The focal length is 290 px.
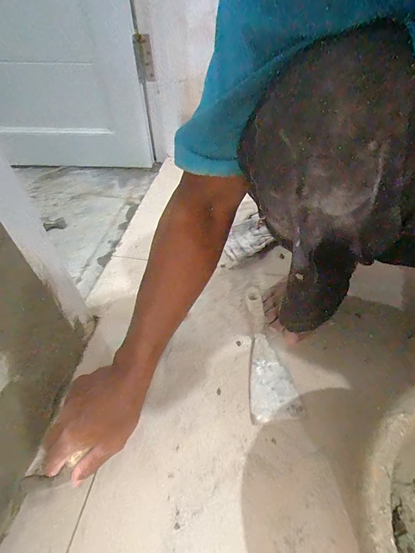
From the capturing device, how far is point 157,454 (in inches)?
13.87

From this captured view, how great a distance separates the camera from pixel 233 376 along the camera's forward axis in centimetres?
41.6

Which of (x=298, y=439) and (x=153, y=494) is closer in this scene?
(x=153, y=494)

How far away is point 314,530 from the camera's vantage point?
30.4cm

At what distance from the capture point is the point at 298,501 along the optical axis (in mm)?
321

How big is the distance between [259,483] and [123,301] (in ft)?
1.111

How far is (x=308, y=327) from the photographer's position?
15.66 inches

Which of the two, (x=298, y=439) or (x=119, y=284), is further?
(x=119, y=284)

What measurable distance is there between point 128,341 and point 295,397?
0.238 meters

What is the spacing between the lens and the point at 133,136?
915 millimetres

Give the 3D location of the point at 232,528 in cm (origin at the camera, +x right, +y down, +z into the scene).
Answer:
(2.7, 27.0, 30.9)

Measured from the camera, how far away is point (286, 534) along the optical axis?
30.3 centimetres

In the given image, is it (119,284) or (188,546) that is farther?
(119,284)

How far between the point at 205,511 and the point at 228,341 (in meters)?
0.213

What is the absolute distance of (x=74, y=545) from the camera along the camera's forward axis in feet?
0.986

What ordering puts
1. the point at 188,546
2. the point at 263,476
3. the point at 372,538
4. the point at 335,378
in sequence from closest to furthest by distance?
1. the point at 372,538
2. the point at 188,546
3. the point at 263,476
4. the point at 335,378

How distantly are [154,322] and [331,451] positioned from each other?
26.8 centimetres

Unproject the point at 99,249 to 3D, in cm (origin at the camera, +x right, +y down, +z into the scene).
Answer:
(-24.1, -6.1, 64.4)

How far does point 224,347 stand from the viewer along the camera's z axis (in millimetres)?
449

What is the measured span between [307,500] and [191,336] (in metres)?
0.251

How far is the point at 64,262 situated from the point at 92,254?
0.198 ft

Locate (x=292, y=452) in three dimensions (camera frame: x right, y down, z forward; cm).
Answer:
(10.5, 21.6, 35.4)

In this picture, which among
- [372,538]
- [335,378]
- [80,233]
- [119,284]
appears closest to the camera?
[372,538]
